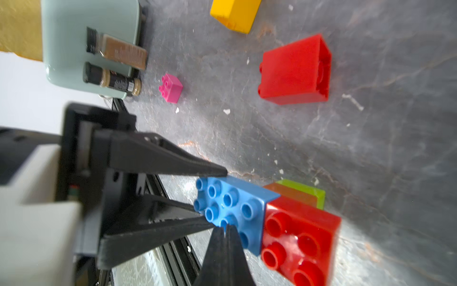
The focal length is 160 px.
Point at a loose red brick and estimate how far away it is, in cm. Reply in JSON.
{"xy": [294, 71], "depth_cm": 10.3}
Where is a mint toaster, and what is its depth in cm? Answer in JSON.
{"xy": [74, 37], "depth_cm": 30.6}
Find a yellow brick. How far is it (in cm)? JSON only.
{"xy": [234, 14], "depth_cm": 14.8}
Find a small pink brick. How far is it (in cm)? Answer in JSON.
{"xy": [171, 88], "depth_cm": 24.8}
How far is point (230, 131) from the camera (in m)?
0.185
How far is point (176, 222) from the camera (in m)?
0.109
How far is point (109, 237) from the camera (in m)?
0.093
